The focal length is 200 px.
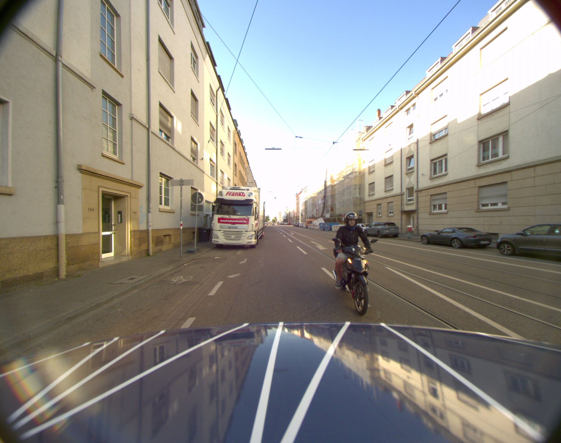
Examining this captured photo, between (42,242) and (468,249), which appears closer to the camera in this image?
(42,242)

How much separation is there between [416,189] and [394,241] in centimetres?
710

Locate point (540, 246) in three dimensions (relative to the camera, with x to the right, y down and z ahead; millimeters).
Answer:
(10538, 913, 8028)

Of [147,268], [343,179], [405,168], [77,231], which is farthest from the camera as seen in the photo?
[343,179]

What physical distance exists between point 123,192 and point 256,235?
6471 millimetres

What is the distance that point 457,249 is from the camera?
37.8ft

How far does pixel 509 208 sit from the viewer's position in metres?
12.1

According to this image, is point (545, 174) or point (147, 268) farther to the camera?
point (545, 174)

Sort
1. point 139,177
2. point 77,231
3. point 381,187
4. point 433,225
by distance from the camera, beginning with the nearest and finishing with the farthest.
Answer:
point 77,231, point 139,177, point 433,225, point 381,187

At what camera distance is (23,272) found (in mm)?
4206

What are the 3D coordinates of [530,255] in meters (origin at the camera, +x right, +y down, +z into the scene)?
(10.53, 1.34, 8.34)

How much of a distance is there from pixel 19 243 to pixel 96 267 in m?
2.01

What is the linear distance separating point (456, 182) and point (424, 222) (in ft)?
14.9

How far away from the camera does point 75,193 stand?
5.38m

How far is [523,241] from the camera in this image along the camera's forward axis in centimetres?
850

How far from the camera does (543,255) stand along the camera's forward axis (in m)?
7.94

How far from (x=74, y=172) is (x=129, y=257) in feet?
11.1

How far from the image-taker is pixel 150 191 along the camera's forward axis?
28.8 feet

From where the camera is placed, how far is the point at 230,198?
10999mm

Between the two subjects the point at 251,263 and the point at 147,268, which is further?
the point at 251,263

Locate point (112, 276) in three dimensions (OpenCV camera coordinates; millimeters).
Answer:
(-4962, 1533, 5766)

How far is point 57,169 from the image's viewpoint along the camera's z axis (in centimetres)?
480

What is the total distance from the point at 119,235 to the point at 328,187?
1609 inches
